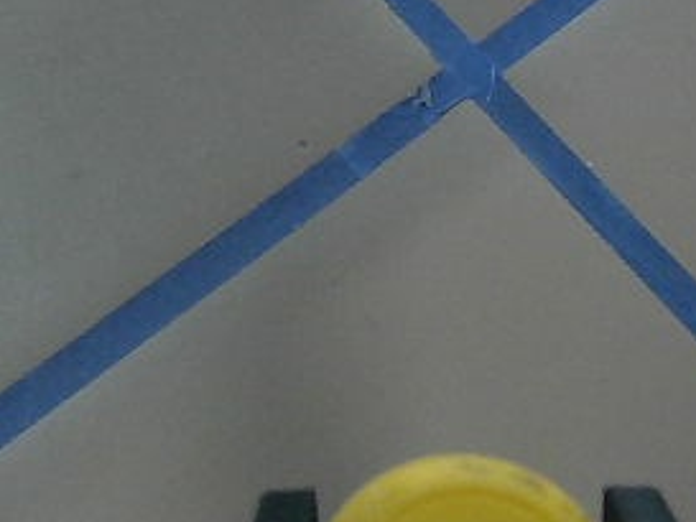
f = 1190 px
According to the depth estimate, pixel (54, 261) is 0.27 meters from the camera.
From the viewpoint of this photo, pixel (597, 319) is 0.28 meters away.
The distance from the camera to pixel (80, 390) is 0.26 meters.
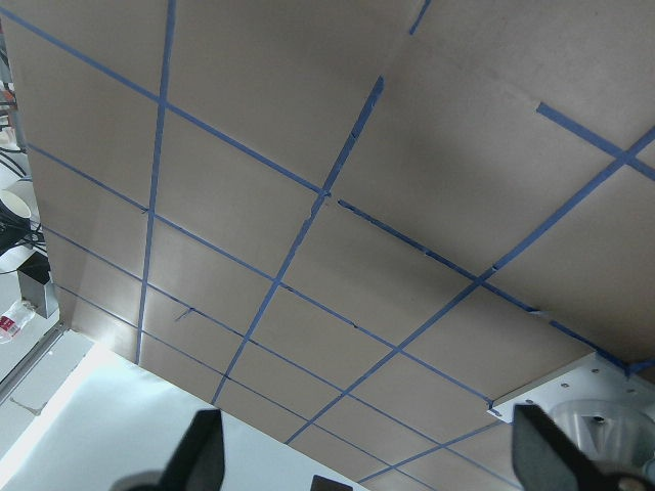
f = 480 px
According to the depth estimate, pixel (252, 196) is 0.68 meters from the camera.
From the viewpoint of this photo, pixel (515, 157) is 0.49 meters away.
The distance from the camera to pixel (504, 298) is 0.64 meters.
